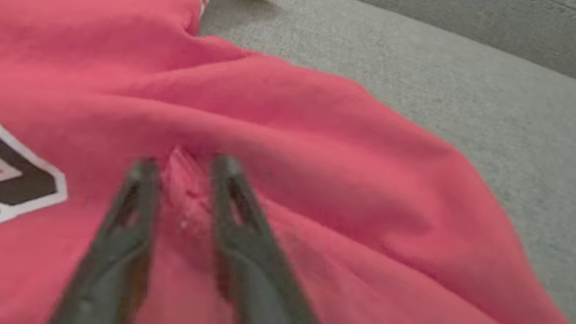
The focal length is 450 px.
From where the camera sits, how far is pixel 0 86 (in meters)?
0.09

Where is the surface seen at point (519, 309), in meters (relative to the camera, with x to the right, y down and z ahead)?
(0.046, 0.030, 0.108)

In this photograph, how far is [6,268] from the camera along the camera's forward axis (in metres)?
0.09

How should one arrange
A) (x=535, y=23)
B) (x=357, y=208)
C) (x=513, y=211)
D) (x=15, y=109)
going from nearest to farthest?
(x=15, y=109) → (x=357, y=208) → (x=513, y=211) → (x=535, y=23)

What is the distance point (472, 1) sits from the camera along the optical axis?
1.095ft

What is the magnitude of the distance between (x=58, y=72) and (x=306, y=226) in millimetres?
79

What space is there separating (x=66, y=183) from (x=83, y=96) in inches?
0.84

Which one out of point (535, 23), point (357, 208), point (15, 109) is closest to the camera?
point (15, 109)

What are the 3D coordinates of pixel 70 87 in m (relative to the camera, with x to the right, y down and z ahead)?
(-0.056, -0.019, 0.109)

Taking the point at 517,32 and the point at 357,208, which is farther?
the point at 517,32

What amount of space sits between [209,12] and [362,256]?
10.7 cm

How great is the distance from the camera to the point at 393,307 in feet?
0.33

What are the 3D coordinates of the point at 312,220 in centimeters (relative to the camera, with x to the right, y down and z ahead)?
(0.5, 1.3, 10.9)

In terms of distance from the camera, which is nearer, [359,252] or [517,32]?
[359,252]

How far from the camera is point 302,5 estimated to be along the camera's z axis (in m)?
0.19

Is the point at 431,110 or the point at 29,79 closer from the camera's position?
the point at 29,79

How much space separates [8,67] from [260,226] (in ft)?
0.28

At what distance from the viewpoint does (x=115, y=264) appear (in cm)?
7.1

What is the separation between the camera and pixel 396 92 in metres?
0.17

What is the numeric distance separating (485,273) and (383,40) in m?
0.11

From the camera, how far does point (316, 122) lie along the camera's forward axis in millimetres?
122

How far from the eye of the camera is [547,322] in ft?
0.35

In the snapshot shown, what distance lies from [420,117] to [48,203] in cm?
12.3
